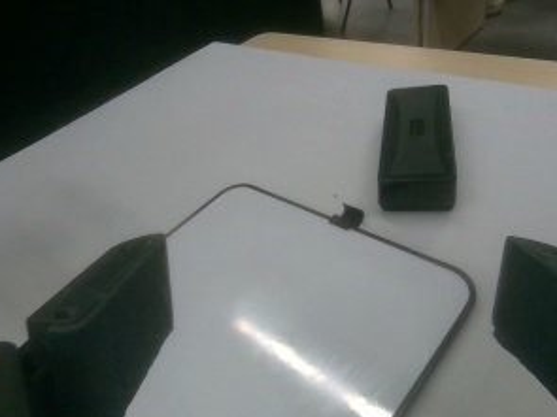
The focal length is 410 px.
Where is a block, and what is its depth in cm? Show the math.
Position in the image: (416, 144)
Endpoints: (382, 148), (454, 148)
Apparent span = 454 - 382 = 72 px
Real span ≈ 4.8 cm
Distance from the camera = focal length * real span / apparent span = 410 * 4.8 / 72 = 27.3 cm
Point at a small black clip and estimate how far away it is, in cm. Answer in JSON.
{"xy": [344, 219], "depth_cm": 28.2}
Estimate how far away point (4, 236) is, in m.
0.353
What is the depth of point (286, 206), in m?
0.305
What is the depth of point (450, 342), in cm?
20.6
